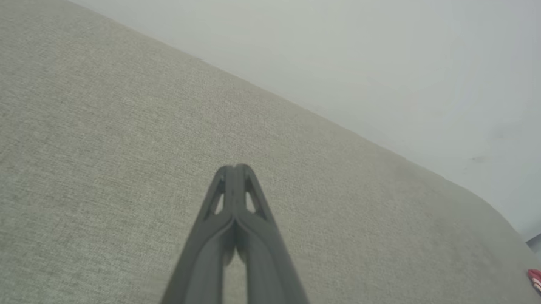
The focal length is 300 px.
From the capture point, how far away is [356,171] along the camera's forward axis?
41.1cm

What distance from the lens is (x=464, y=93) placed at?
719 mm

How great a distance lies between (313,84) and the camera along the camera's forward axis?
681 mm

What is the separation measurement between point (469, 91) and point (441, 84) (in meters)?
0.077

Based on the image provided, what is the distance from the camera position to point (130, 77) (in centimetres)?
31.1

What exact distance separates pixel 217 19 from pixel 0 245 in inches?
21.30

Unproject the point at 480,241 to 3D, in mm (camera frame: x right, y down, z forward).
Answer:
(311, 133, 456)

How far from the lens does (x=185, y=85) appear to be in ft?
1.164

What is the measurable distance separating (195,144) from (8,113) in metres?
0.148

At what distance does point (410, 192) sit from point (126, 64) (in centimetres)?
42.1

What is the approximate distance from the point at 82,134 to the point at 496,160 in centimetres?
99.4

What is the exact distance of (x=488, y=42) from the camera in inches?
25.44

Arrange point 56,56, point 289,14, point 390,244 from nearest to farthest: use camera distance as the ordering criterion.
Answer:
point 56,56 → point 390,244 → point 289,14

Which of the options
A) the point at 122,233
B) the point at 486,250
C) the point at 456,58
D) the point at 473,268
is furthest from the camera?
the point at 456,58

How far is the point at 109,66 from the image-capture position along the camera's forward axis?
0.307 meters

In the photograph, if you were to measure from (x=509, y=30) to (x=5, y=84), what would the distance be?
2.764 feet

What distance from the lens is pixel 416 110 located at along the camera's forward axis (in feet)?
2.426

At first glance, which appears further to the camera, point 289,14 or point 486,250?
point 289,14

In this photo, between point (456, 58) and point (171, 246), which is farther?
point (456, 58)

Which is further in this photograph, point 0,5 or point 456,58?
point 456,58

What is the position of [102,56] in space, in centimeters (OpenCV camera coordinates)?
(-18.7, -10.7, 31.7)

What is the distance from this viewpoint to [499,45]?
2.136 feet

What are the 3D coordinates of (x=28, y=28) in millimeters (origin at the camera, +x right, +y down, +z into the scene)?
(-254, -130, 288)
